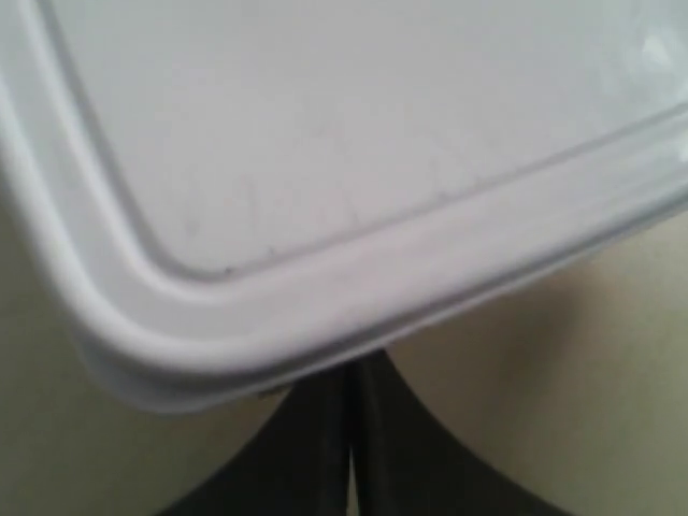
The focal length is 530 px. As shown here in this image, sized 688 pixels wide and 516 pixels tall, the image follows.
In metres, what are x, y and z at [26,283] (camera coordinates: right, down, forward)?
(-0.078, 0.012, 0.132)

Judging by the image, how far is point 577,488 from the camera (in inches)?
5.38

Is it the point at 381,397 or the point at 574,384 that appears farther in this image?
the point at 574,384

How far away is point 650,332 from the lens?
151mm

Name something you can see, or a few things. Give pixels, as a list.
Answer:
- white container (324, 161)

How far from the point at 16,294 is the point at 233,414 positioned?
0.198 feet

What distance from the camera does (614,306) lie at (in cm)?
15.1

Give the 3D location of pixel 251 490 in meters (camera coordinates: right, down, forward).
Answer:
(-0.011, 0.030, 0.062)

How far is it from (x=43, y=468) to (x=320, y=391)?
0.251ft

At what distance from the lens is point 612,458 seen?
0.458 feet

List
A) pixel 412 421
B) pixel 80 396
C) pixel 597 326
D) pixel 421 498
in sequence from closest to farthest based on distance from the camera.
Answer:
pixel 421 498 < pixel 412 421 < pixel 80 396 < pixel 597 326

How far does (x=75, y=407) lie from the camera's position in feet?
0.414

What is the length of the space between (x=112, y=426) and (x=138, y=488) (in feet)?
0.051

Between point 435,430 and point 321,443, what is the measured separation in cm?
1.7

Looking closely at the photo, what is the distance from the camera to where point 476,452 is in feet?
0.446

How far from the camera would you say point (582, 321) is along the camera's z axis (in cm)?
14.9

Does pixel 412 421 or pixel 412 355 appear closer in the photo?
pixel 412 421

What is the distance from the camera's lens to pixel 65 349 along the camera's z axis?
0.129 m
